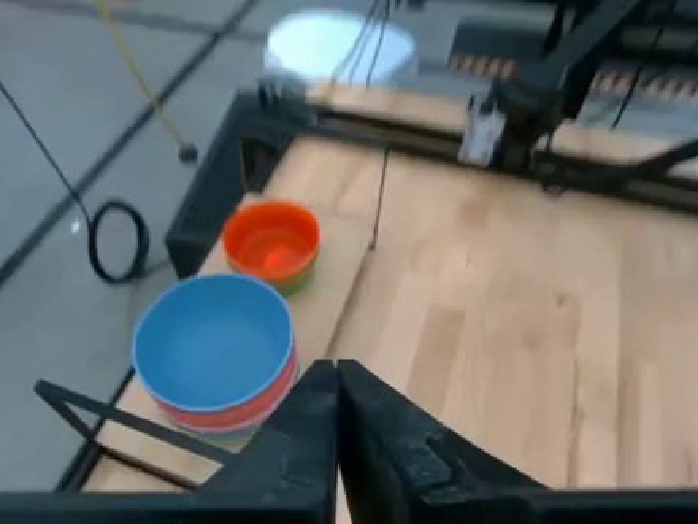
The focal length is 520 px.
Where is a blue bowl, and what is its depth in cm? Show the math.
Pixel: (214, 331)
Endpoints: (134, 343), (292, 343)
Size in pixels = 292 - 134 = 158 px
Physical size ≈ 14.8 cm
Depth = focal length × physical size / size in pixels = 520 × 14.8 / 158 = 48.7 cm
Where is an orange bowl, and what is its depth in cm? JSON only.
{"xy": [270, 231], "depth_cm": 68.4}
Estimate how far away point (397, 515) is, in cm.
6.3
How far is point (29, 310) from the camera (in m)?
1.760
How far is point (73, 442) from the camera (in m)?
1.490
